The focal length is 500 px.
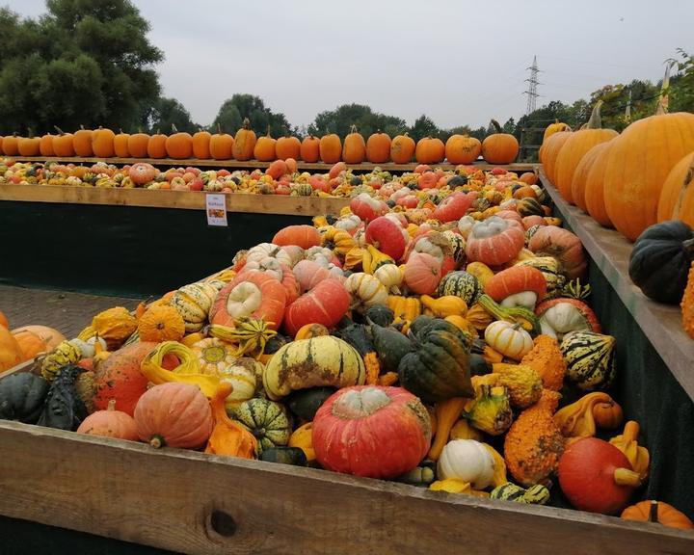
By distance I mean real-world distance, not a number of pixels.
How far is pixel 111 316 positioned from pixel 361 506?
1.62 metres

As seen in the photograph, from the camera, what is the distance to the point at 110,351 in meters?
2.26

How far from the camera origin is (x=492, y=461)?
150 centimetres

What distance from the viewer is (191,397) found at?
1456mm

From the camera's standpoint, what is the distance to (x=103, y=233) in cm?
649

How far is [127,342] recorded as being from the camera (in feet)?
7.25

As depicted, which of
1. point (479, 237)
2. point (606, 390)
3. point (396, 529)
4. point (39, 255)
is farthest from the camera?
point (39, 255)

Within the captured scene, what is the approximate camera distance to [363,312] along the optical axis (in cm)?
241

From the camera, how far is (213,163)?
29.0 ft

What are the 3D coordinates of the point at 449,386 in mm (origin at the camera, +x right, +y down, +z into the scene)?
(328, 350, 1612)

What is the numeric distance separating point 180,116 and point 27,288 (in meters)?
51.8

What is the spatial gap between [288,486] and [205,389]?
0.57 m

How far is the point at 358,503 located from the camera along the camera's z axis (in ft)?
3.82

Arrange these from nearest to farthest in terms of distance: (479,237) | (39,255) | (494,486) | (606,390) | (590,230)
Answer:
(494,486)
(606,390)
(590,230)
(479,237)
(39,255)

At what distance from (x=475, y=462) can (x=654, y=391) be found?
0.55 m

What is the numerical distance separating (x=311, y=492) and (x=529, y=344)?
1143 millimetres

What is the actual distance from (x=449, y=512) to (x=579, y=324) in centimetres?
131

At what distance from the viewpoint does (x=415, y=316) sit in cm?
243

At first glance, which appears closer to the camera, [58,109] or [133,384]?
[133,384]

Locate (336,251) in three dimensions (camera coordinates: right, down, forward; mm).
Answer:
(-64, -161, 3172)

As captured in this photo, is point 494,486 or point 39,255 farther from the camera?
point 39,255

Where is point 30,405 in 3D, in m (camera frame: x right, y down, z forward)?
(-1.03, 0.42, 1.65)

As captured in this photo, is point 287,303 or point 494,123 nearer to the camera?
point 287,303
